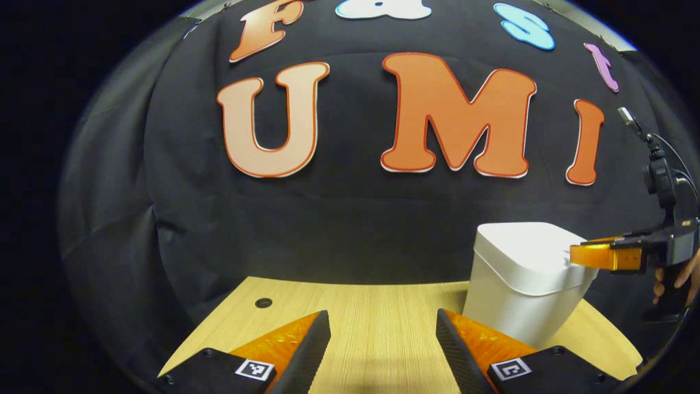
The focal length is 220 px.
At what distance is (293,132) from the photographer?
0.434m

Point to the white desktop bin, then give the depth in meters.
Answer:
(525, 280), 0.183 meters

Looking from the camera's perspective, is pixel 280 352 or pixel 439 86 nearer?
pixel 280 352

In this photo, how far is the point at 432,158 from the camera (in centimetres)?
42.6

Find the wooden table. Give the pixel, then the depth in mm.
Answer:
(370,373), 283 mm

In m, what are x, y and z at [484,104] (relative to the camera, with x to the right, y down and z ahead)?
(0.270, -0.234, 0.366)

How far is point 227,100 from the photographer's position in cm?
42.0

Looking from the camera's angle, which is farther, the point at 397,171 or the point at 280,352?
the point at 397,171

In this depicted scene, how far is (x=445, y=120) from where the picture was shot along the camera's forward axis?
0.393 metres

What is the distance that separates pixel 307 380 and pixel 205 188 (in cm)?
58.3

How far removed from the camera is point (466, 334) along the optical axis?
8.7 centimetres

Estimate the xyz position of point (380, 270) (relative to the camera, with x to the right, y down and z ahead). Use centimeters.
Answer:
(7.6, 21.5, 53.4)

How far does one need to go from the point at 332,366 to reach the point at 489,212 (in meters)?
0.518

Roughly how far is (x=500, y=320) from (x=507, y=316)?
0.020 m

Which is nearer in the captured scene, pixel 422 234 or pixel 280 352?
pixel 280 352

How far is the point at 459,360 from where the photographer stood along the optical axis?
0.069 metres

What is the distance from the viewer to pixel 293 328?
0.106m

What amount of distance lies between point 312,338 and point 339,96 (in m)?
0.439

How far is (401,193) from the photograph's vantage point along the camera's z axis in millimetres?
460
